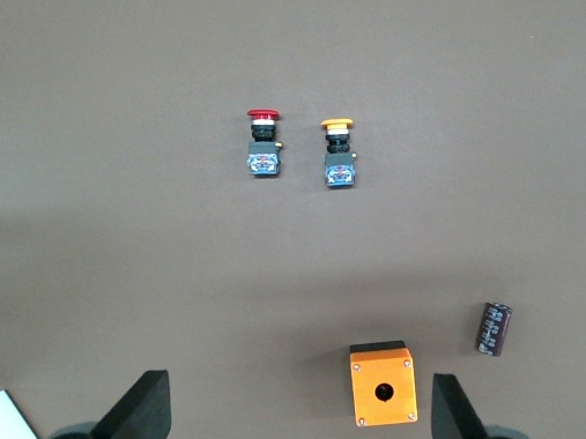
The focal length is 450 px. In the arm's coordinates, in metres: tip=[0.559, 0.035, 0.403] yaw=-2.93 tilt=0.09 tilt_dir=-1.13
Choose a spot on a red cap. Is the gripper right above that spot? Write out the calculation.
Red cap: pixel (258, 113)
Where the gripper would land: (330, 261)
Error right in the image ≈ -0.083 m
Error up in the image ≈ 0.181 m
Image right, in the arm's axes = (cos(yaw), sin(yaw)) = (cos(-2.93), sin(-2.93)) = (-0.978, -0.210)
Image up, in the arm's axes = (-sin(yaw), cos(yaw)) = (0.210, -0.978)
Move = error right × image right + error up × image up = -0.083 × (-0.978, -0.210) + 0.181 × (0.210, -0.978) = (0.119, -0.160) m
Goal = tip + move = (0.559, 0.035) + (0.119, -0.160) = (0.678, -0.125) m
Distance to move = √(0.119² + (-0.160)²) = 0.199 m
Lined up (within 0.02 m)? 0.199 ≥ 0.02, so no
